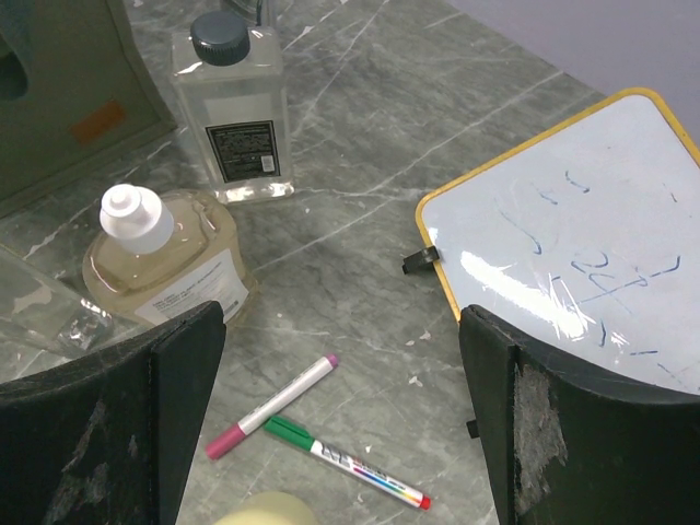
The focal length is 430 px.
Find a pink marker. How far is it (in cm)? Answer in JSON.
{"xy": [326, 363], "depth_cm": 35.9}
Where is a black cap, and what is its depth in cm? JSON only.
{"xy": [220, 32], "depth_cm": 26.5}
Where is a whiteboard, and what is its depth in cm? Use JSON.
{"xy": [570, 235], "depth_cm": 33.8}
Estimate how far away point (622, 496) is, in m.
0.067
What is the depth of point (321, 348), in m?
0.373
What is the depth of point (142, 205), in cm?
20.8
